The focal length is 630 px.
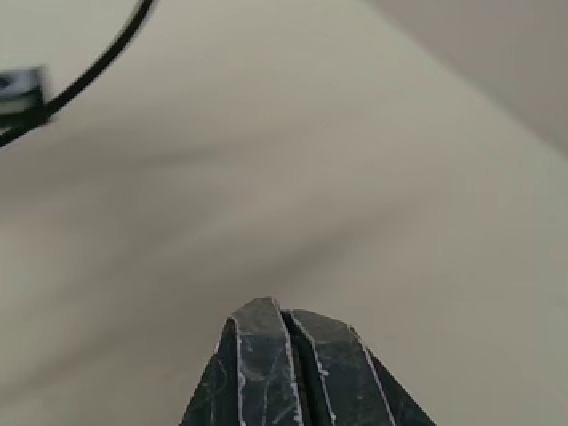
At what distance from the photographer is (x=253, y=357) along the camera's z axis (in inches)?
2.86

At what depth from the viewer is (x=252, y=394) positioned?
6.7 centimetres

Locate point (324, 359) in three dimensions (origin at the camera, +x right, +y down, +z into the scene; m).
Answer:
(0.005, 0.017, 0.074)

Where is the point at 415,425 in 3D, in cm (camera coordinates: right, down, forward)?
(1.4, 2.3, 6.8)

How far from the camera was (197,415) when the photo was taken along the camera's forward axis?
0.225 feet

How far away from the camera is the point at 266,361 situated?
72 mm

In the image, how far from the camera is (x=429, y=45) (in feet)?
1.16

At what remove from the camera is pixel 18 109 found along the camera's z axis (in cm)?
14.2

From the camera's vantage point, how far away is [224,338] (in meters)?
0.08

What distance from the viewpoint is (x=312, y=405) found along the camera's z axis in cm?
6.9

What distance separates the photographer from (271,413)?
2.55 inches
